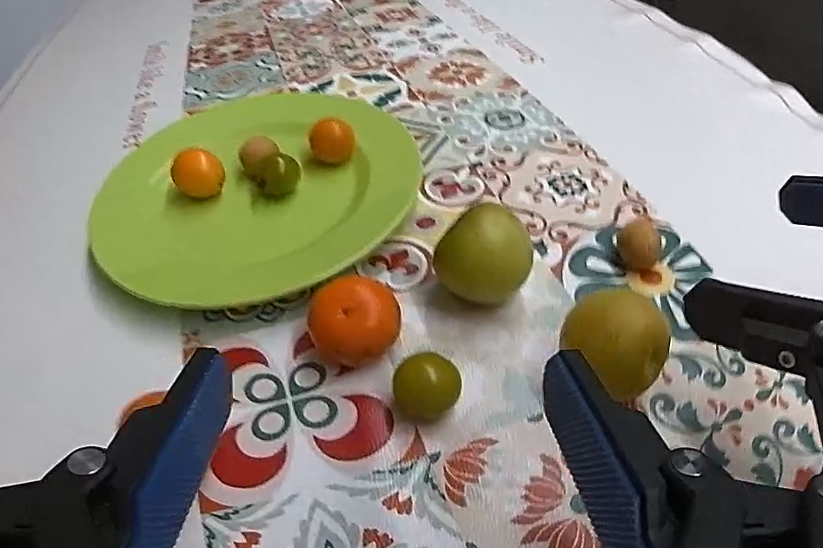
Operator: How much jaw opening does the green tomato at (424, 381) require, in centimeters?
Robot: 2.9 centimeters.
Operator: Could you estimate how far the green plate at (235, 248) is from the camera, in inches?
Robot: 12.0 inches.
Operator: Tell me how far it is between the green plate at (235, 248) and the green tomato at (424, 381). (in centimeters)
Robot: 14.9 centimeters.
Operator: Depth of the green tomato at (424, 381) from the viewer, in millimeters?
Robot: 211 millimeters.
